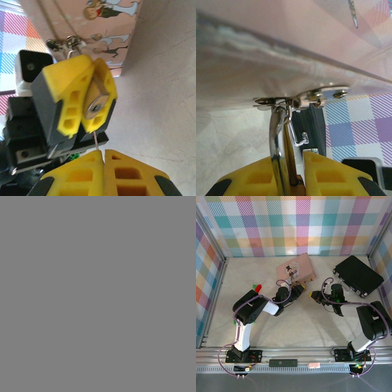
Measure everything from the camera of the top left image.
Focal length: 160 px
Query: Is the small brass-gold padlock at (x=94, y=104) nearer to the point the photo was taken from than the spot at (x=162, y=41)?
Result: yes
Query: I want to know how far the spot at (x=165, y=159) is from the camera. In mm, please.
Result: 172
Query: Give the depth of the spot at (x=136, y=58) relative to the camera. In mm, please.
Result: 230
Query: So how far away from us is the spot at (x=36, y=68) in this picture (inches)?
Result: 7
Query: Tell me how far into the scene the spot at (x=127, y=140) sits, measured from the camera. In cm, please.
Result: 24
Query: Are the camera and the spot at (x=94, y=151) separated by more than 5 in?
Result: no
